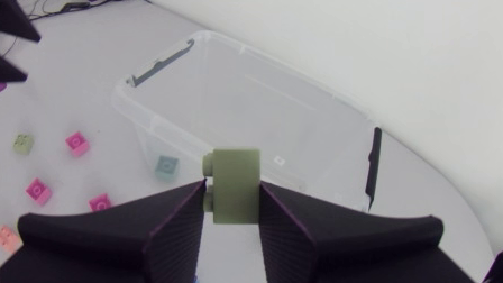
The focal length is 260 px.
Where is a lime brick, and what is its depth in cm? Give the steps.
Location: (230, 180)
Endpoints: (231, 148), (231, 224)
Apparent size = 224 − 148 = 76 px
Real size ≈ 3.2 cm
Distance = focal length × real size ÷ apparent size = 260 × 3.2 ÷ 76 = 10.9 cm
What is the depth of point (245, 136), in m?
0.43
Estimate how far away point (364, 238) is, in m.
0.04
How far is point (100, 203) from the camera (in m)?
0.31
